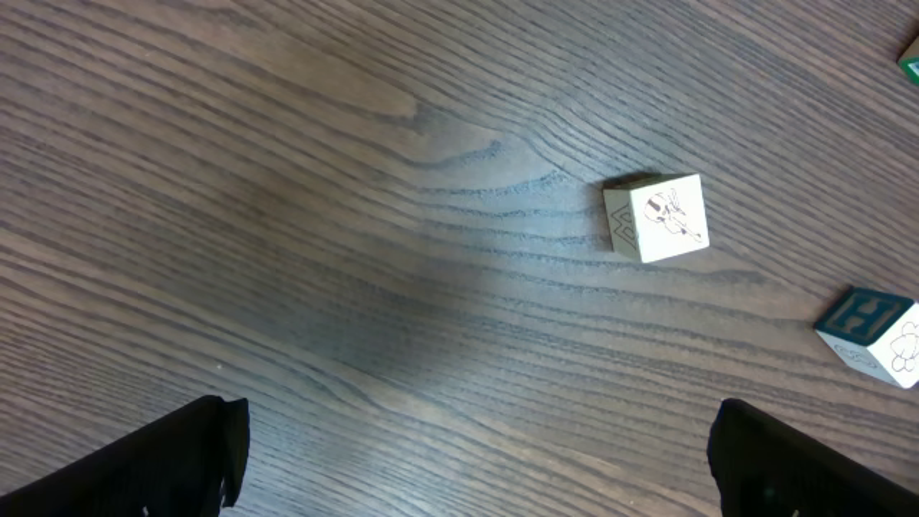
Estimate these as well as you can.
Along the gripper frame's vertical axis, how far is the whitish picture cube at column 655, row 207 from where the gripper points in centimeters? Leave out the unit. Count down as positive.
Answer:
-0.8
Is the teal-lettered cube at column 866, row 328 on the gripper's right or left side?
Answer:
right
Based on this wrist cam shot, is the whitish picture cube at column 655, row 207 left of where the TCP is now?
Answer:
no
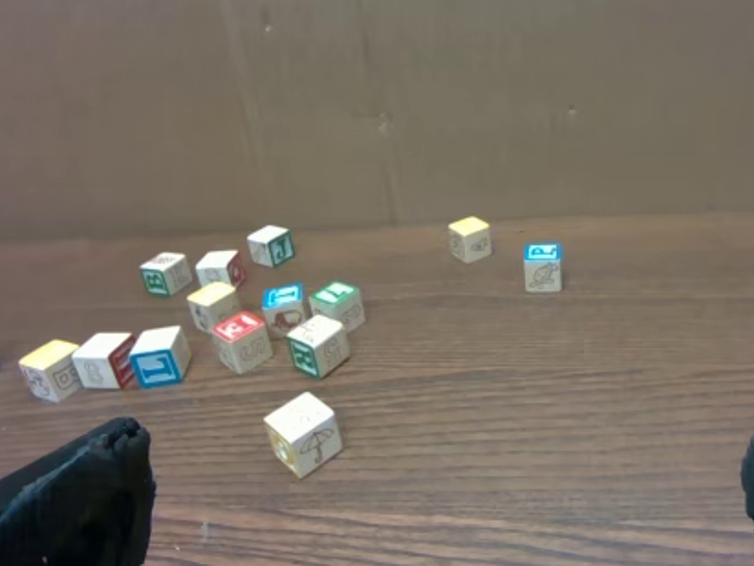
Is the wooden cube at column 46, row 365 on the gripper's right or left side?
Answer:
left
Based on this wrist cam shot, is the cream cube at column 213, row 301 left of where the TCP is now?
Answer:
yes
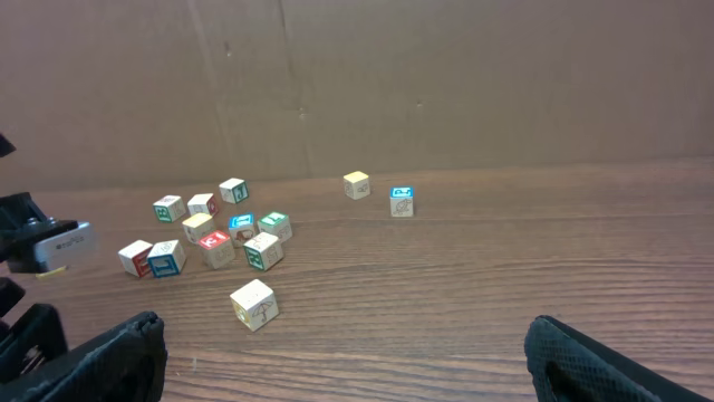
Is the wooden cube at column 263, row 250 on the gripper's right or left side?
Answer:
left
